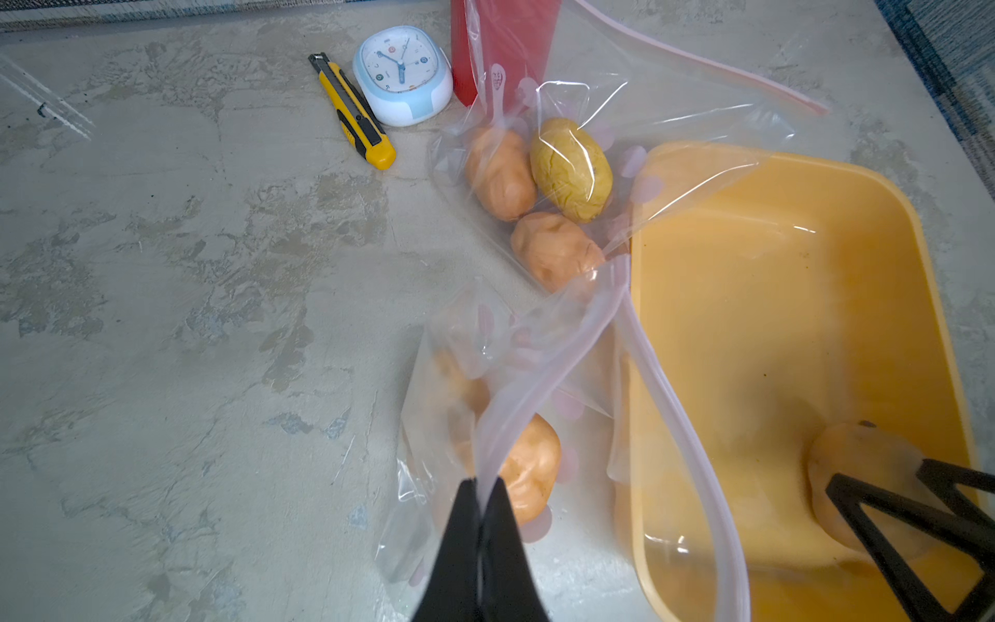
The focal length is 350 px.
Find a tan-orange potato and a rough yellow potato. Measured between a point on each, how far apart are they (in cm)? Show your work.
Tan-orange potato: pixel (499, 175), depth ≈ 31.4 cm
Rough yellow potato: pixel (571, 171), depth ≈ 28.2 cm
Offset in the image plane ≈ 5.8 cm
Depth offset = 31.4 − 28.2 = 3.2 cm
Distance = √(offset in the image plane² + depth offset²) = √(5.8² + 3.2²) = 6.6 cm
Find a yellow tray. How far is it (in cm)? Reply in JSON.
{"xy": [785, 296], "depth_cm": 34.9}
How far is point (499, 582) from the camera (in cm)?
6.3
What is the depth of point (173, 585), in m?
0.27
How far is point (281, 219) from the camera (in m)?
0.35
